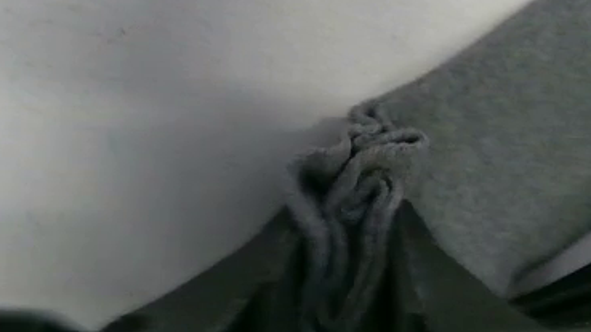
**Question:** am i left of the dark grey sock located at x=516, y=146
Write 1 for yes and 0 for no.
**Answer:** 1

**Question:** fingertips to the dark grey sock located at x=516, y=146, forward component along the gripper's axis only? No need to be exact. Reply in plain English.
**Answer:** 3 cm or so.

